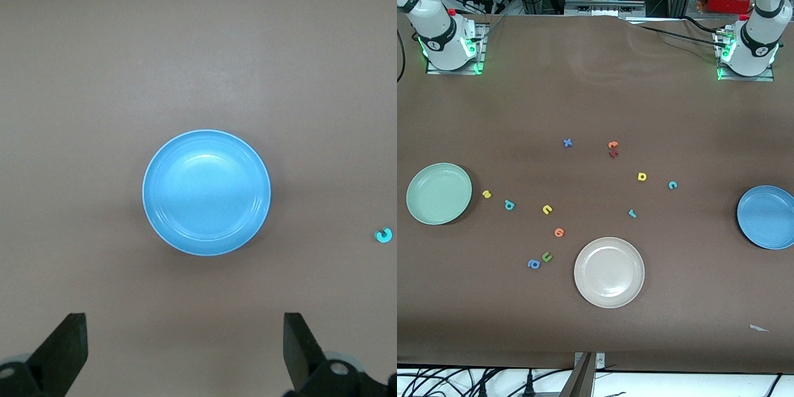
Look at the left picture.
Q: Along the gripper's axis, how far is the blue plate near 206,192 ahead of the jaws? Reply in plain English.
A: The remaining forward travel before the fingers are even with the blue plate near 206,192 is 367 millimetres.
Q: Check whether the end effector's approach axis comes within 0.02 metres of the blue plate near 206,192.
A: no
